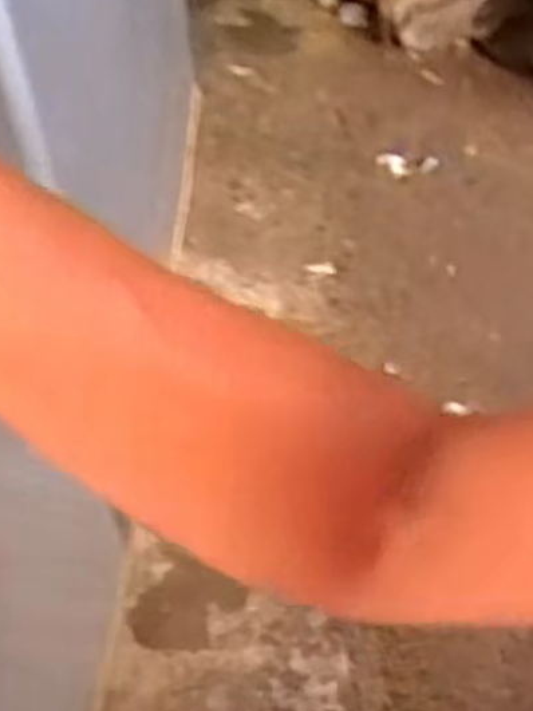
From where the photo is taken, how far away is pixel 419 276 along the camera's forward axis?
41.18 inches

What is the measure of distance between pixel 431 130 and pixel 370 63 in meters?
0.176

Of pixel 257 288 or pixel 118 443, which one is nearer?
pixel 118 443

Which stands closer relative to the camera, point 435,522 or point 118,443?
point 118,443

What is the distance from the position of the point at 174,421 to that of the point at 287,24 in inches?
51.04

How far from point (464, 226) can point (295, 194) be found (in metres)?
0.200

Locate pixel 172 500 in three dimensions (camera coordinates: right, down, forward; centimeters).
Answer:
(-2.6, 4.0, 27.5)

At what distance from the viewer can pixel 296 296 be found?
1.043m

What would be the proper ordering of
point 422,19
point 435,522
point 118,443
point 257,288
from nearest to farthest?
1. point 118,443
2. point 435,522
3. point 257,288
4. point 422,19

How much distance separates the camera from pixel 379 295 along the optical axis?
1.037m

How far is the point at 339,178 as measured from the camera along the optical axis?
1.187 meters

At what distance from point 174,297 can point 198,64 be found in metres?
1.130

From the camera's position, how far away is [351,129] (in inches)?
49.54

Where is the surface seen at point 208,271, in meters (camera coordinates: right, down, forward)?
(-0.060, -0.087, 1.073)

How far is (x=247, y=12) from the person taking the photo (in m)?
1.490

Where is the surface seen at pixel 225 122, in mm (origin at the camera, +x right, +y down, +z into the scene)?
(-48, -284, 1271)

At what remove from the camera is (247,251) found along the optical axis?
109.9 centimetres

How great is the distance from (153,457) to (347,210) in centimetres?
90.4

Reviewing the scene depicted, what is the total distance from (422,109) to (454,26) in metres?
0.130

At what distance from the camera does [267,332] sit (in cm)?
28.8

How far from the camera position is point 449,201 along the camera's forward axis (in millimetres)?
1140

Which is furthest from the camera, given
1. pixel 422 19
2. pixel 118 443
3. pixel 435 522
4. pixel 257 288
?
pixel 422 19
